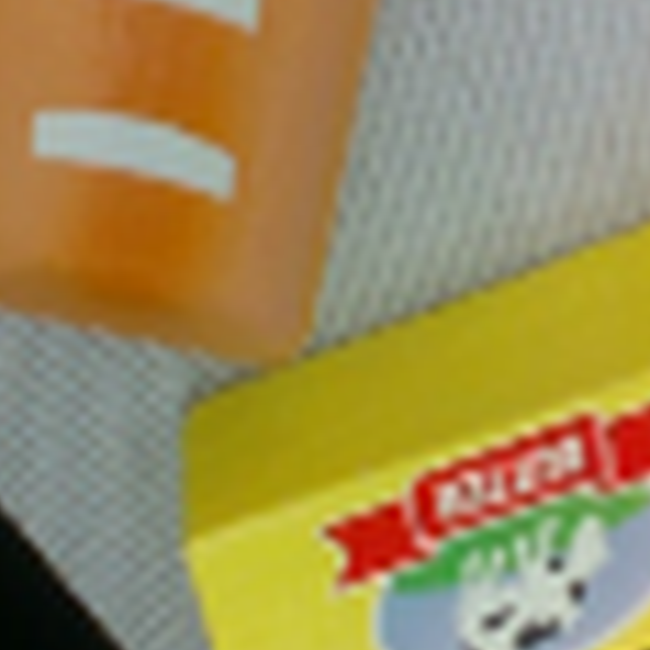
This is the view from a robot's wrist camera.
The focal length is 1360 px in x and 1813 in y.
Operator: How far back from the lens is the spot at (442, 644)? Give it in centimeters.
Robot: ~18.7 cm.
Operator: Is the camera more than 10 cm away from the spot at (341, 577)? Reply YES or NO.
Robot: YES.
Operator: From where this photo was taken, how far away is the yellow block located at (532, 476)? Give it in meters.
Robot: ~0.178 m.
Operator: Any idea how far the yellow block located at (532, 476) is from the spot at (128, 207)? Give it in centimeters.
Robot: ~6.2 cm.
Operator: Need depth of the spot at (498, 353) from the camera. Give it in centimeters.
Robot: ~18.0 cm.
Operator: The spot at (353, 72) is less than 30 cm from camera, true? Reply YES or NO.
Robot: YES.
